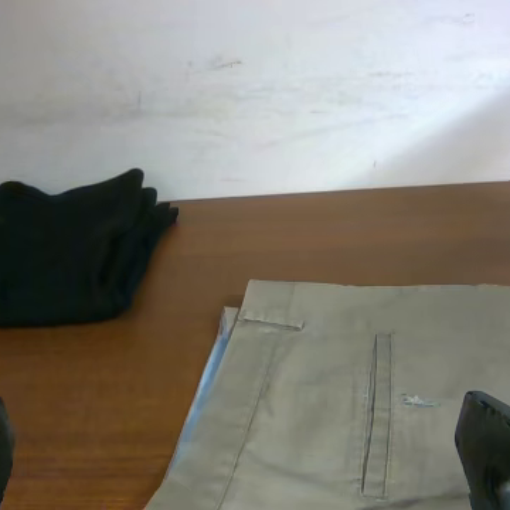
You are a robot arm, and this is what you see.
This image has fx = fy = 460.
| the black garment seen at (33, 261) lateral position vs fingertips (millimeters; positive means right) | -205 |
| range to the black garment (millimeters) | 457 |
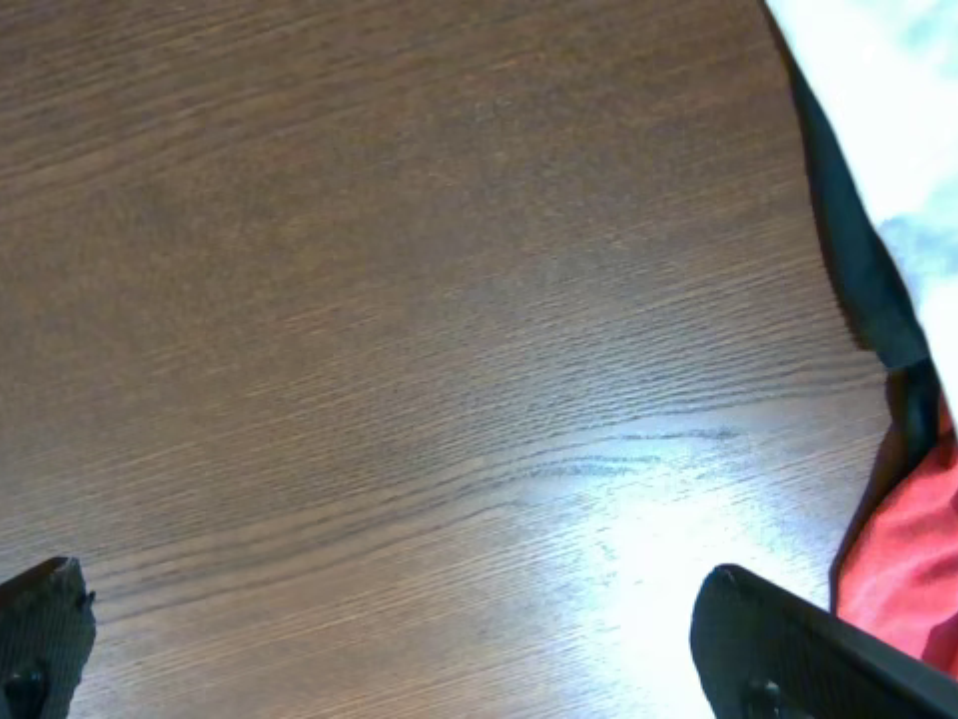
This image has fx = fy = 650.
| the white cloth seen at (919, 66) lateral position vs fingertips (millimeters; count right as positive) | 182 |
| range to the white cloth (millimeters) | 223 |
